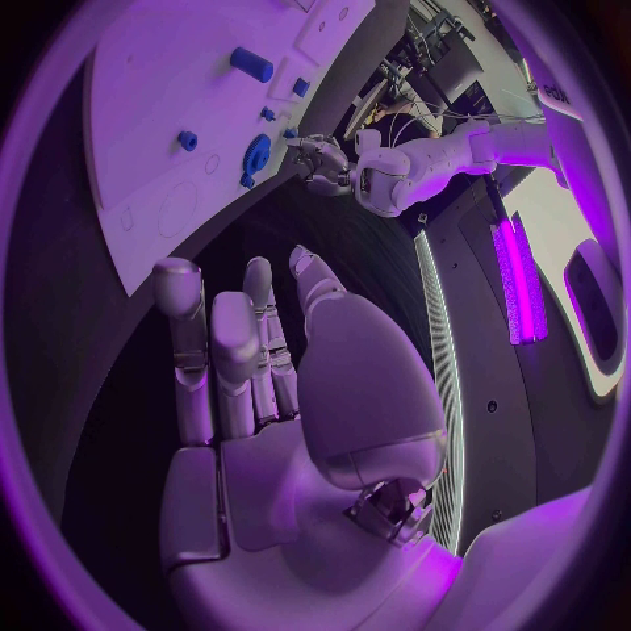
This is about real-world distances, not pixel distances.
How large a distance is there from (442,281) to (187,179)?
2241 mm

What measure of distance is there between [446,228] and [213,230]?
284.0 centimetres

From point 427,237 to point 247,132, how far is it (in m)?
2.88

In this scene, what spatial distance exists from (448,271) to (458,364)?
0.98m

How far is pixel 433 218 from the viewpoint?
2.27 m

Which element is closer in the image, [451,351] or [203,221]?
[203,221]

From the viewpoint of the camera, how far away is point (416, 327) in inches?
54.93

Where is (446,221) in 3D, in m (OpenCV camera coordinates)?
(2.000, -1.110, 2.028)

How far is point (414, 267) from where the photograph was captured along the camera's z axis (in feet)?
6.46

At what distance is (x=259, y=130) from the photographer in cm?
20.6

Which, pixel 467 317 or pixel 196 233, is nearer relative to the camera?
pixel 196 233

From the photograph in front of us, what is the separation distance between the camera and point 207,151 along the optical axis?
144 millimetres

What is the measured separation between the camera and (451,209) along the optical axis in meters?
2.01

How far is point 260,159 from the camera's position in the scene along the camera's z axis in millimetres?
239

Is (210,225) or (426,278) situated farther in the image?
(426,278)

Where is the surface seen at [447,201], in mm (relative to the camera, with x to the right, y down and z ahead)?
(2133, -1419, 2061)

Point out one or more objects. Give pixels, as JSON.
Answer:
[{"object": "board", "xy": [158, 92]}]

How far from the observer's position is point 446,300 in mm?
1521
